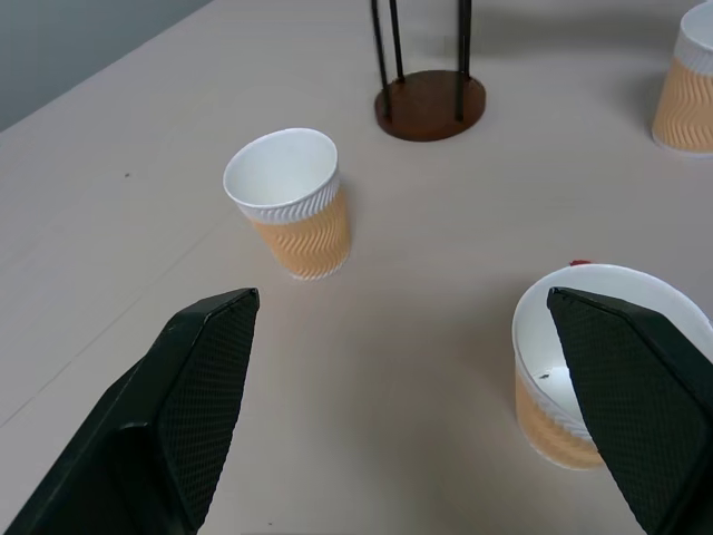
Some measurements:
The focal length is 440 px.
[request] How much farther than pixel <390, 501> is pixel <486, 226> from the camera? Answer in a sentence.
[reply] Taking pixel <390, 501> as the reference, pixel <486, 226> is farther away by 9.3 cm.
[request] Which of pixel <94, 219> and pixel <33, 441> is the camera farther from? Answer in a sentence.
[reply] Between pixel <94, 219> and pixel <33, 441>, the one lying at greater depth is pixel <94, 219>.
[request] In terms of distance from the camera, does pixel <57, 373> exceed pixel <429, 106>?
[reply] No
